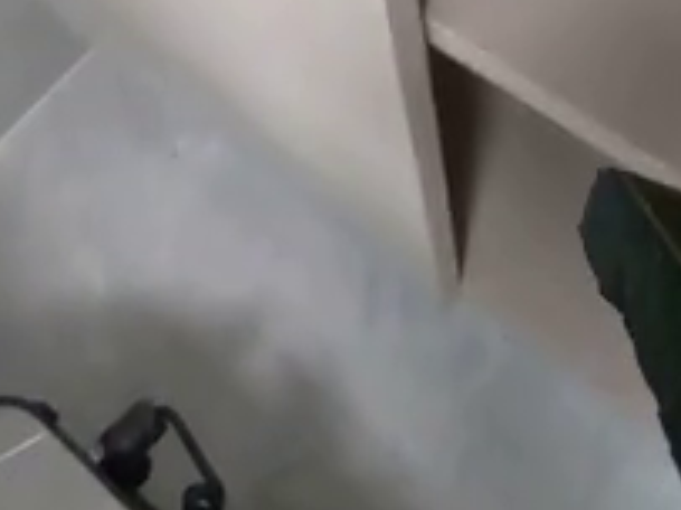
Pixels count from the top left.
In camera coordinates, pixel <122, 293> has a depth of 87.7cm.
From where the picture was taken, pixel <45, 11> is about 88.9cm away.
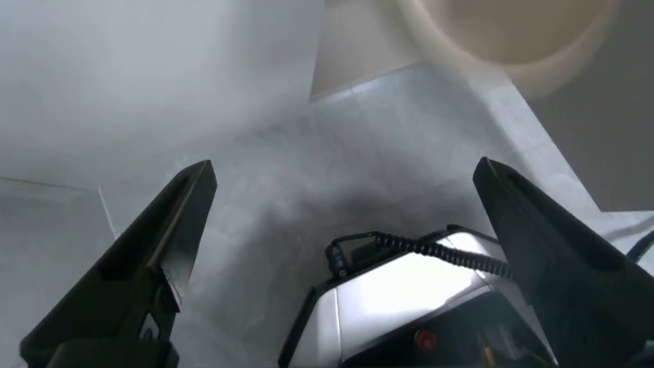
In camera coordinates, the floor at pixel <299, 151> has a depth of 70.6cm.
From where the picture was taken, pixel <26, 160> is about 37.2cm away.
